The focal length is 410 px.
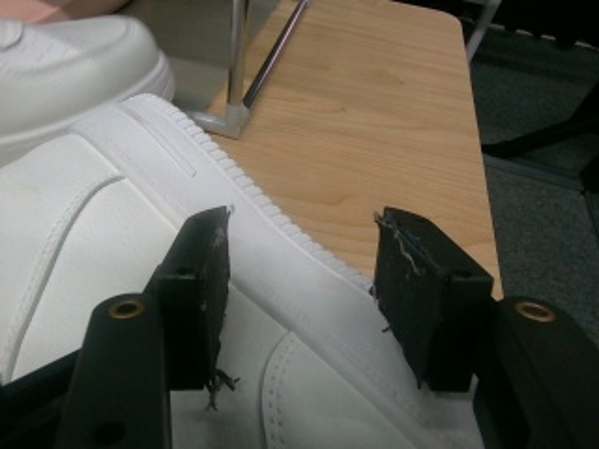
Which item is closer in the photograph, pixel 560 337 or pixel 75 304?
pixel 560 337

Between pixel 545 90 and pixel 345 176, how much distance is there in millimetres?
1791

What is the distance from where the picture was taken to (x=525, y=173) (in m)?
1.317

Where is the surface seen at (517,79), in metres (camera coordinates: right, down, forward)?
(0.885, -0.593, 1.738)

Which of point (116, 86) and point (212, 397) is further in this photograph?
point (116, 86)

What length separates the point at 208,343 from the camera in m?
0.073

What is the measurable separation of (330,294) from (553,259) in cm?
120.6

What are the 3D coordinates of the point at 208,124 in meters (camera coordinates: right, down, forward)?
(-0.063, -0.069, 0.277)

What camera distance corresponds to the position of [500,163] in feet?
4.370

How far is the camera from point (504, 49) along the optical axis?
1906 mm

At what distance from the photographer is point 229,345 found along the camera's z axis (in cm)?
9.0

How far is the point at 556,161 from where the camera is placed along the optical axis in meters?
1.374

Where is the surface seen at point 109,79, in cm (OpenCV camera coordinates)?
(-10.4, -7.9, 21.3)

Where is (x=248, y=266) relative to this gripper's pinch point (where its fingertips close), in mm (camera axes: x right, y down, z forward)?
(-11, 4, -13)

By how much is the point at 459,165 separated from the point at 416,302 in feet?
0.804

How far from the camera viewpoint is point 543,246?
1136 millimetres

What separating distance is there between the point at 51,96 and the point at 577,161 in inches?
62.09

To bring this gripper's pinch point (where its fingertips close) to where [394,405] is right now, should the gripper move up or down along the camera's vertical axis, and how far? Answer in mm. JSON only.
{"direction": "down", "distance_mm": 30}

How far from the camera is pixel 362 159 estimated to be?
0.953 ft

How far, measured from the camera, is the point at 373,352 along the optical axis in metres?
0.091

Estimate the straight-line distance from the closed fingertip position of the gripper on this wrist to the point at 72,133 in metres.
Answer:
0.092

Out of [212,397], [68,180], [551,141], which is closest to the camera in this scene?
[212,397]

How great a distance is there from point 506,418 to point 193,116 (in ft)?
0.847

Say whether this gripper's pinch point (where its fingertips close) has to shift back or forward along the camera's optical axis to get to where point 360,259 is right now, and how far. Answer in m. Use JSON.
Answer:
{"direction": "forward", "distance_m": 0.121}

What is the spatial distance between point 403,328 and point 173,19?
1.269 ft

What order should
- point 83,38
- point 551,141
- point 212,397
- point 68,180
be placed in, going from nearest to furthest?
point 212,397
point 68,180
point 83,38
point 551,141

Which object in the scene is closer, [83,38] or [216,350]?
[216,350]
